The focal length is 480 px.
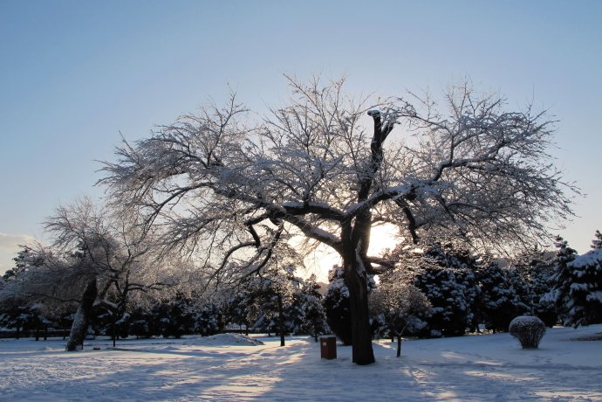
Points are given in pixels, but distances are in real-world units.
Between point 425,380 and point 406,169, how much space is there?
575 cm

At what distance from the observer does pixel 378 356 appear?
1873 cm

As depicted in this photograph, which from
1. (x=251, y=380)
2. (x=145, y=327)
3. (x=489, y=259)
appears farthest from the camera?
(x=145, y=327)

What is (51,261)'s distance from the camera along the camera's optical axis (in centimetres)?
2858

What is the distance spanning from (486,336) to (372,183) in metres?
21.4

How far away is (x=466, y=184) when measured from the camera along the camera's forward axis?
14.4 meters

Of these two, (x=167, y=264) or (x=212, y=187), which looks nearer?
(x=212, y=187)

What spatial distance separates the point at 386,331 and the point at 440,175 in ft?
94.7

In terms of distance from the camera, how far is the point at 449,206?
556 inches

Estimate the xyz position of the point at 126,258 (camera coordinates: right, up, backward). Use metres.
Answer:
(-10.16, -3.34, -28.06)

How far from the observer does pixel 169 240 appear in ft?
50.2

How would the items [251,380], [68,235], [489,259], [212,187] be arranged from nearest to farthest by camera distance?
1. [251,380]
2. [212,187]
3. [489,259]
4. [68,235]

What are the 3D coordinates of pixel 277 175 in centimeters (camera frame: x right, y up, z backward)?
(-68, 73, -1355)

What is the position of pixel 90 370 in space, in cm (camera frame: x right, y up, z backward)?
(-621, -497, -1416)

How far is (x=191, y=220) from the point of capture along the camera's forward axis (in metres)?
15.2

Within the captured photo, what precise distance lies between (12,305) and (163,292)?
1307 centimetres

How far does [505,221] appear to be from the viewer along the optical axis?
582 inches

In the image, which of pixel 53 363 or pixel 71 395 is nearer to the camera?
pixel 71 395

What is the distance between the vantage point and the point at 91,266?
2686 cm

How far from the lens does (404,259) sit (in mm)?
17906

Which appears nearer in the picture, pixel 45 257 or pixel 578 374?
pixel 578 374

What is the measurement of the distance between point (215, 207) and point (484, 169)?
324 inches

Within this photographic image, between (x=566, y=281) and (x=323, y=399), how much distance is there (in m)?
21.9
